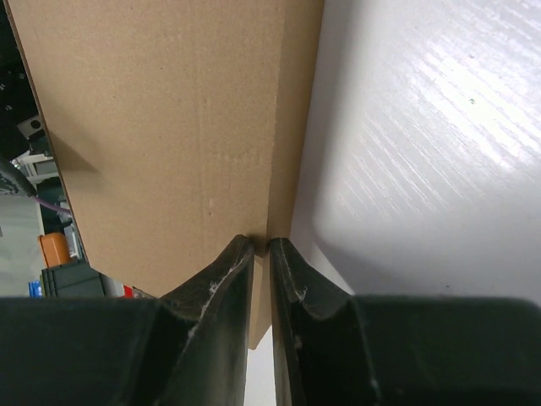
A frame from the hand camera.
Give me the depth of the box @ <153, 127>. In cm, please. Roughly 14.9 centimetres.
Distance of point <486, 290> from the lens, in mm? Estimated at 89 millimetres.
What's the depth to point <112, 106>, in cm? It's roughly 15.5 centimetres from the lens.
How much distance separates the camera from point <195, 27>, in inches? It's 4.5 inches away.
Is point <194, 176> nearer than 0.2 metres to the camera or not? Yes
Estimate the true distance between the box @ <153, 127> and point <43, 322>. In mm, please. I get 129 millimetres.
